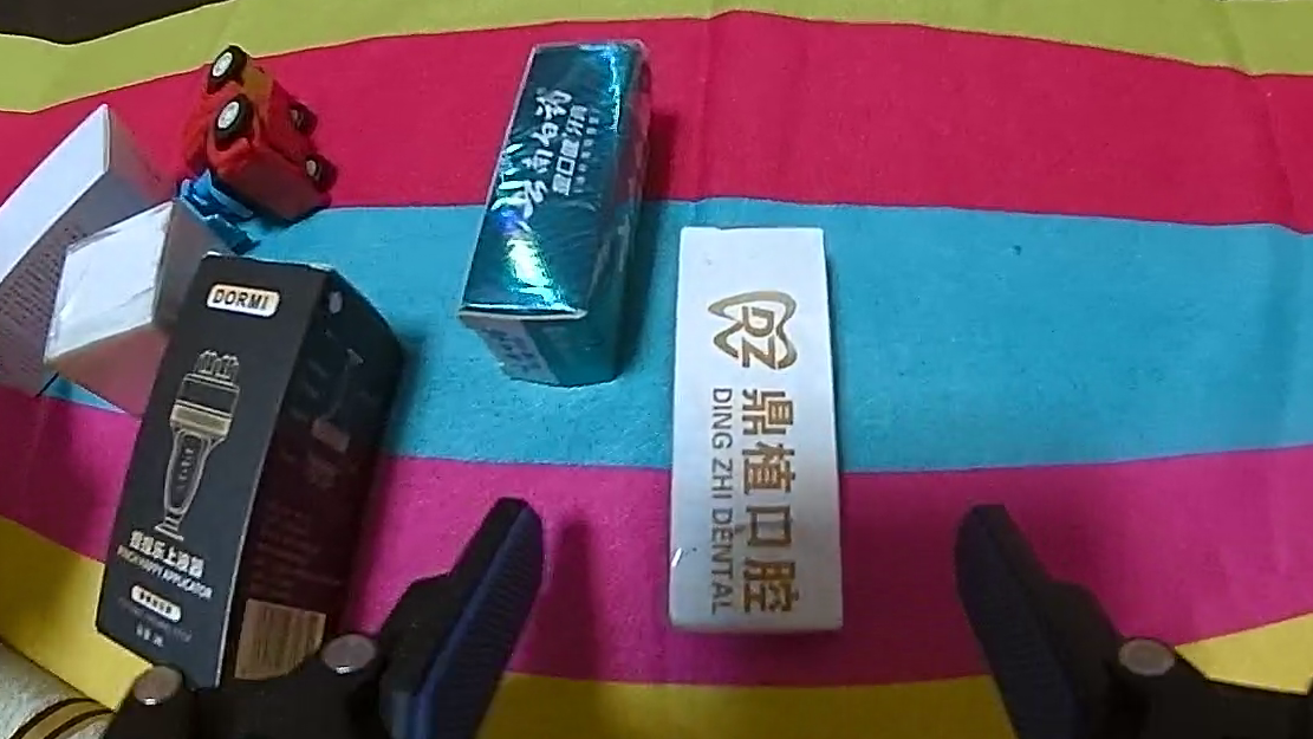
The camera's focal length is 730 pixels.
> How wide do my fingers need to spread to hold the dental box at 754,433? A rough figure will do. Say it as you would aloud.
One inch.
> The toy car at 261,137 from the foil-wrapped box at 557,213, distance? A rough figure will do. Say it as you would aloud.
Four inches.
> Figure out whether the bench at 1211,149 or the foil-wrapped box at 557,213 is nearer the camera.
The foil-wrapped box.
> which is nearer, the applicator box at 236,460 or the toy car
The applicator box.
